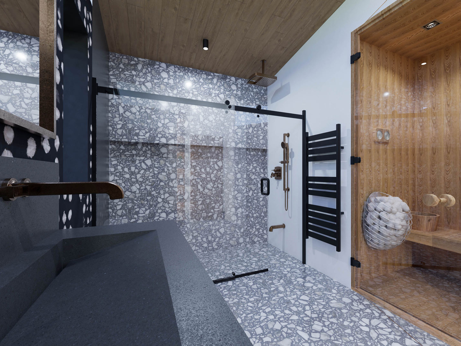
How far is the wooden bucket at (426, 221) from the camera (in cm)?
140.2
